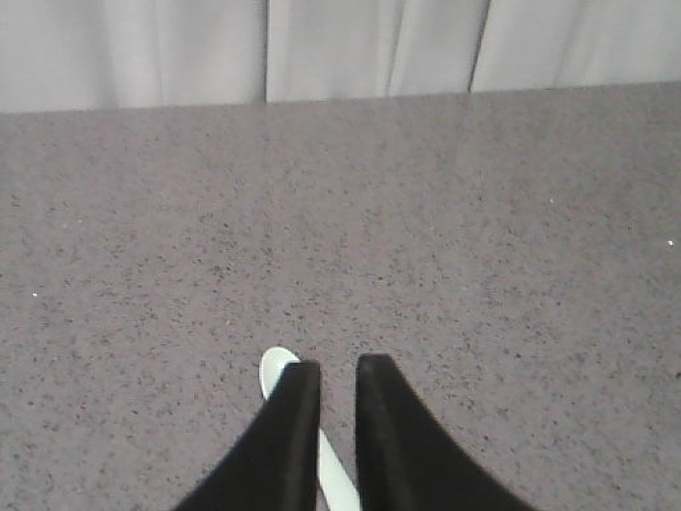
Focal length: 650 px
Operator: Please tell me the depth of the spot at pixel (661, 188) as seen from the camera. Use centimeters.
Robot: 60.0
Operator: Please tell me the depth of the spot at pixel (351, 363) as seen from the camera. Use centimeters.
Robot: 43.3
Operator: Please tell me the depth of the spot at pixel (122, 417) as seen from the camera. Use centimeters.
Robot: 39.1
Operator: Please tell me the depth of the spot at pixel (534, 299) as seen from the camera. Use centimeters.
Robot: 48.5
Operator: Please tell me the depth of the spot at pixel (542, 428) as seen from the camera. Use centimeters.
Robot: 40.6
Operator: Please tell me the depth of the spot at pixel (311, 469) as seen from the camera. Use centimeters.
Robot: 8.4
